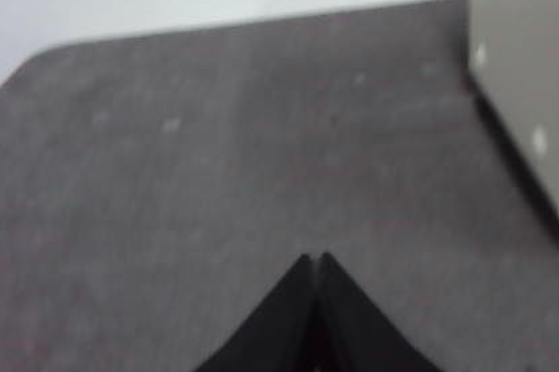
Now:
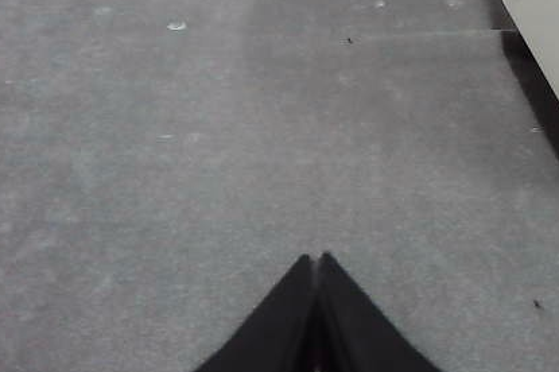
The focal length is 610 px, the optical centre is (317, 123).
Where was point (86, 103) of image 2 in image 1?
[93, 212]
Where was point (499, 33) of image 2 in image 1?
[472, 98]
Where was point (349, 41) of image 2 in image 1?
[334, 120]
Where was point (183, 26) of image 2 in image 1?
[178, 123]
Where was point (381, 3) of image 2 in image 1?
[361, 78]
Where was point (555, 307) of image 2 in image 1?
[546, 371]
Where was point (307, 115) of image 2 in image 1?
[301, 201]
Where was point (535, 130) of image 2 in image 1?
[514, 192]
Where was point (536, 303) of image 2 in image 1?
[528, 368]
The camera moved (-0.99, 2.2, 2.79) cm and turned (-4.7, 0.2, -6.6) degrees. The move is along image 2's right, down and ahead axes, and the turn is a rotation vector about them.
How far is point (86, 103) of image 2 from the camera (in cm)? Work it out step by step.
Same point in image 1: (93, 212)
Lens distortion: small
Corrected for the turn = (93, 212) rotated by (4.7, -0.2, 6.6) degrees = (86, 135)
Shift in y = 135 - 103 = 32 px
Pixels from centre = 135 - 123 = 12 px
Depth = (focal length * move down - pixels from centre * move ahead) / shift = (610 * 2.2 - 12 * 2.79) / 32 = (1342 - 33.48) / 32 = 1308.52 / 32 = 40.9 cm
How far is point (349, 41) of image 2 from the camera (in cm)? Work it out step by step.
Same point in image 1: (334, 120)
Lens distortion: small
Corrected for the turn = (334, 120) rotated by (4.7, -0.2, 6.6) degrees = (335, 72)
Shift in y = 72 - 41 = 31 px
Pixels from centre = 72 - 123 = -51 px
Depth = (focal length * move down - pixels from centre * move ahead) / shift = (610 * 2.2 - (-51) * 2.79) / 31 = (1342 - (-142.29)) / 31 = 1484.29 / 31 = 47.9 cm
